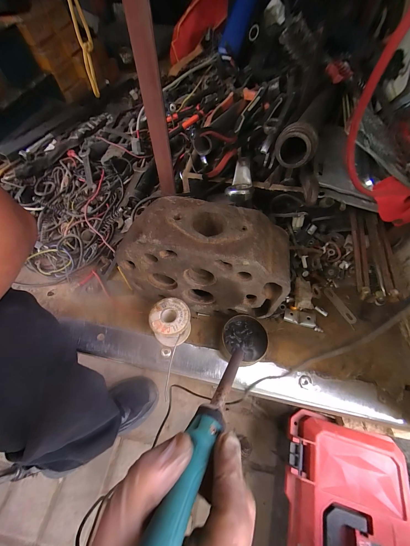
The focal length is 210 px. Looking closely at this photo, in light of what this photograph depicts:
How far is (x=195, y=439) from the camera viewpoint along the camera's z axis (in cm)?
14.4

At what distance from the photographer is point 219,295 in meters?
0.272

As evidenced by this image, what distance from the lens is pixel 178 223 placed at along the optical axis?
8.80 inches

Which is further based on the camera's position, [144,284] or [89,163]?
[89,163]

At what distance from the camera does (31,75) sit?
589 mm

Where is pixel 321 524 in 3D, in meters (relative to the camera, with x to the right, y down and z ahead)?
(0.172, 0.374, 0.307)

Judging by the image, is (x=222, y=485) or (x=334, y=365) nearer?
(x=222, y=485)

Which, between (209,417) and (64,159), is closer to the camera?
(209,417)

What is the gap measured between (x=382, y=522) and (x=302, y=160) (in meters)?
0.538

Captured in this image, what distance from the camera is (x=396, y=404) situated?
26.9cm

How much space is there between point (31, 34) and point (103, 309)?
85.2cm

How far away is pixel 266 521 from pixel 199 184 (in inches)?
26.58

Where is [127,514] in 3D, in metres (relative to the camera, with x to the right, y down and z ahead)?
(-0.041, 0.129, 0.110)

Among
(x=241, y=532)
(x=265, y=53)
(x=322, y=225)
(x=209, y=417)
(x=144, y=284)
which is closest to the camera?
(x=241, y=532)

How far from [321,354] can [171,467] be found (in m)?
0.263

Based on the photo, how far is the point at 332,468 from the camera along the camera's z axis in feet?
1.126

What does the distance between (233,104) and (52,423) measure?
2.047ft

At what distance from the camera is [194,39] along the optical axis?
2.459 feet

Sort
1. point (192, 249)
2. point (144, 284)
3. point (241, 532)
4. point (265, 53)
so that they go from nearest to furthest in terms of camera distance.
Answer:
1. point (241, 532)
2. point (192, 249)
3. point (144, 284)
4. point (265, 53)

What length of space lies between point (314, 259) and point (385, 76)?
1.339 feet

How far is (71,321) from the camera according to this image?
0.330 meters

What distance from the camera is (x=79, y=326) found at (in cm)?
32.6

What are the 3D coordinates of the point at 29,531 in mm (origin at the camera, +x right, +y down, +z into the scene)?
(-353, 520, 416)
